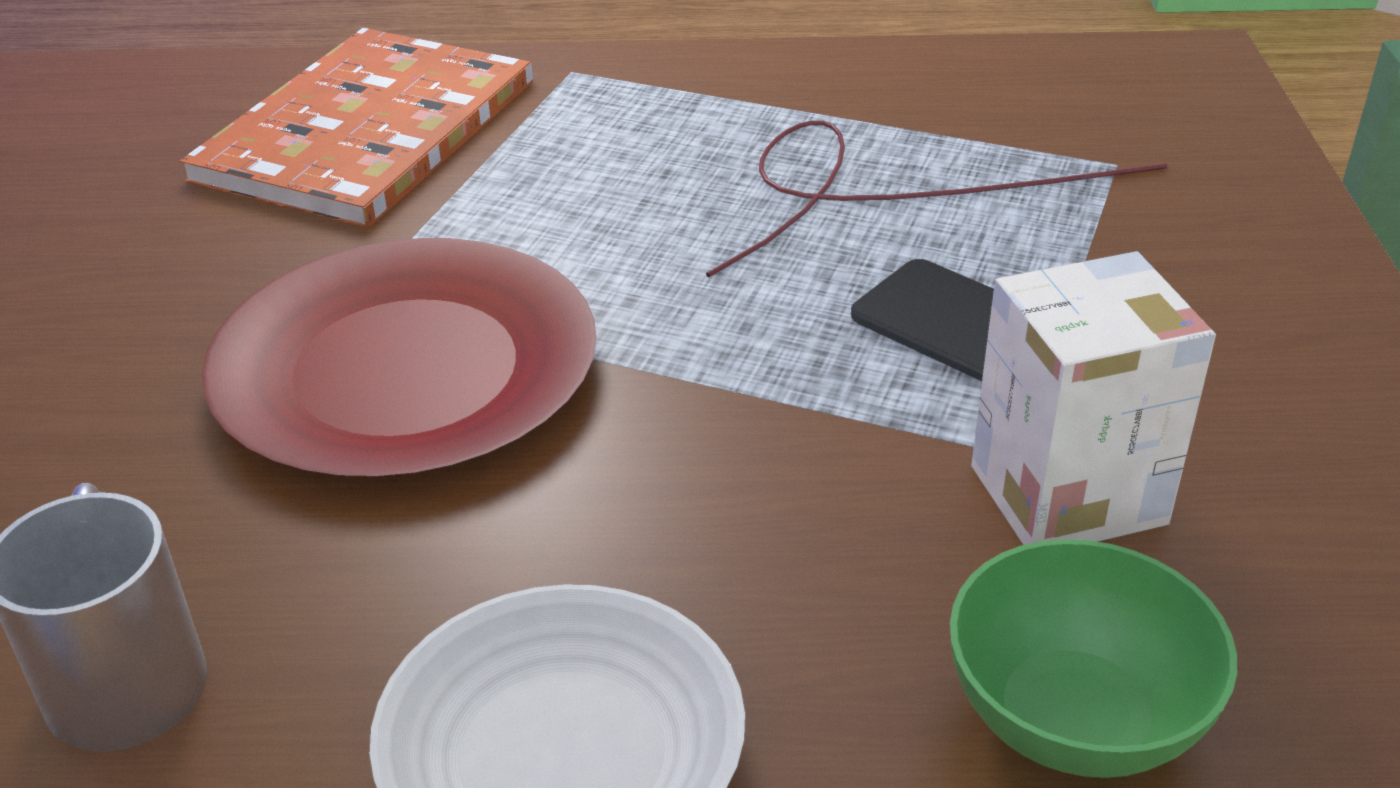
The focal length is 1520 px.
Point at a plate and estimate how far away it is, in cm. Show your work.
Pixel: (399, 356)
Endpoints: (202, 375), (596, 338)
Size in the image = sqrt((596 - 202)**2 + (375 - 338)**2) = 396 px
Actual size ~ 22.0 cm
Depth = focal length * actual size / size in the image = 1520 * 22.0 / 396 = 84.4 cm
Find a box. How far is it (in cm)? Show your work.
Pixel: (1088, 398)
Endpoints: (982, 385), (1196, 412)
Size in the image = sqrt((1196 - 982)**2 + (412 - 385)**2) = 216 px
Actual size ~ 10.2 cm
Depth = focal length * actual size / size in the image = 1520 * 10.2 / 216 = 71.8 cm
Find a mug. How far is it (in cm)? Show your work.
Pixel: (109, 642)
Endpoints: (56, 500), (137, 744)
Size in the image = sqrt((137 - 56)**2 + (744 - 500)**2) = 257 px
Actual size ~ 11.3 cm
Depth = focal length * actual size / size in the image = 1520 * 11.3 / 257 = 66.8 cm
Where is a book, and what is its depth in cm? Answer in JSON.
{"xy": [359, 126], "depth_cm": 106.6}
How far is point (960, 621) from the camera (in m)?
0.665
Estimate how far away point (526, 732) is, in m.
0.669
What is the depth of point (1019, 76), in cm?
114.2
